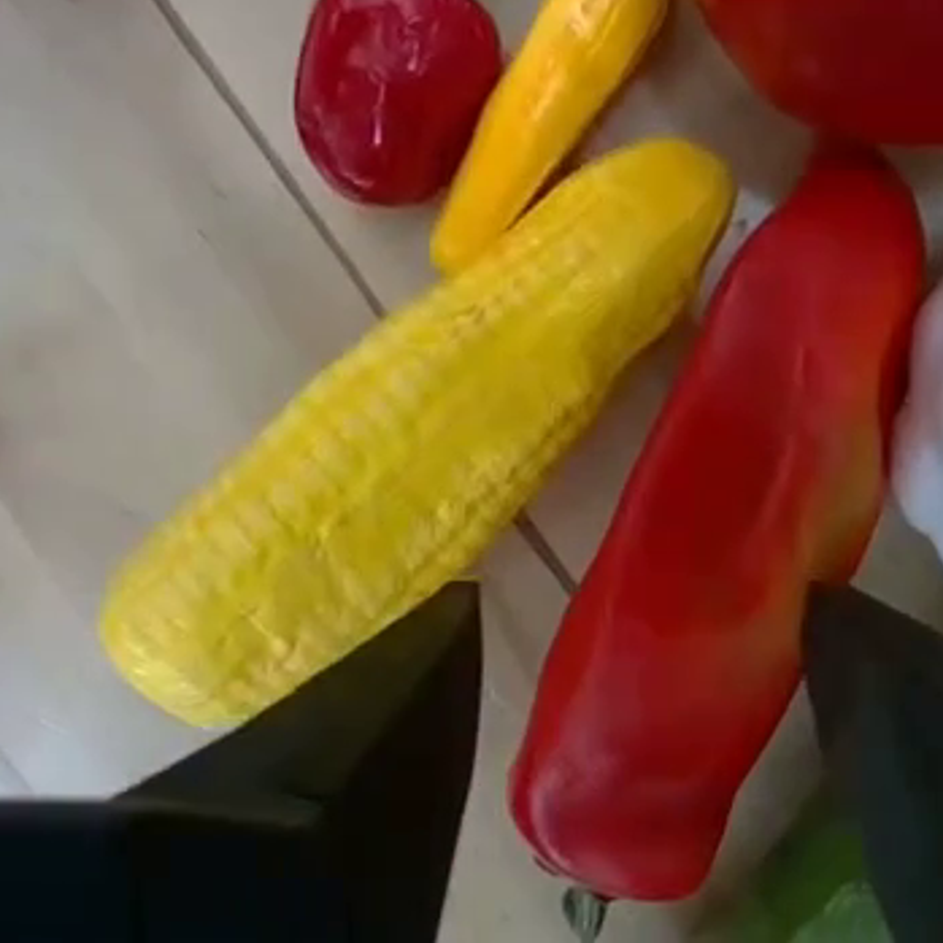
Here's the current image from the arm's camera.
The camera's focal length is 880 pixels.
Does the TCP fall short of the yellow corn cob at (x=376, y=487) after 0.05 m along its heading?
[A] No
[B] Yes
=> [A]
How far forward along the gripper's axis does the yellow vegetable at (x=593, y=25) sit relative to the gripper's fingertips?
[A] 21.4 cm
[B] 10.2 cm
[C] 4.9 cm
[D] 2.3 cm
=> [C]
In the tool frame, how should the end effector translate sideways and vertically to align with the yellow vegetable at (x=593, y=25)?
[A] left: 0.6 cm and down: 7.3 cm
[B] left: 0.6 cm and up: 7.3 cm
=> [B]
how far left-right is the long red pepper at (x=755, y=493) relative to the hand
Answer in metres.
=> Right: 0.016 m.
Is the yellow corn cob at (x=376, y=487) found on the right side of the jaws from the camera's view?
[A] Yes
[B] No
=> [B]
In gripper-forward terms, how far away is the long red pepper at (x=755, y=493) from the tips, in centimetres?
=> 1.7 cm.
